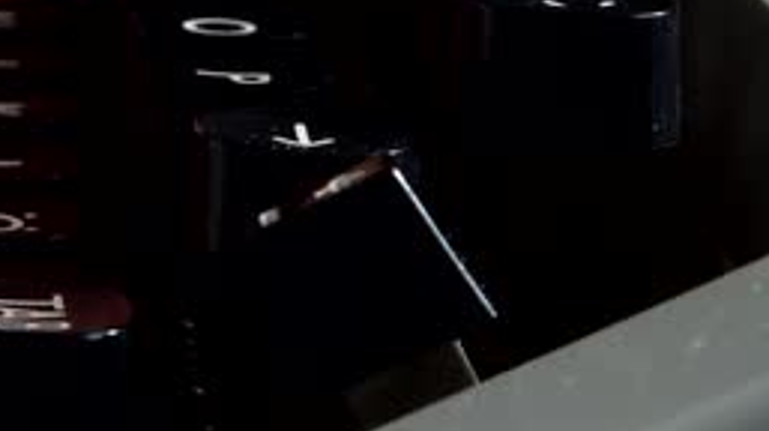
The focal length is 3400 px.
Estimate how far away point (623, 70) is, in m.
0.20
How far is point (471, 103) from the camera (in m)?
0.21
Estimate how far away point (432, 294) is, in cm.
19.4
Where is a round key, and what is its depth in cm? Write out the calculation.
Location: (567, 64)
Edge pixels: (450, 46), (680, 82)
Span in pixels = √((680 − 450)² + (82 − 46)²) = 233 px
Real span ≈ 1.4 cm
Depth = focal length × real span / span in pixels = 3400 × 1.4 / 233 = 20.4 cm
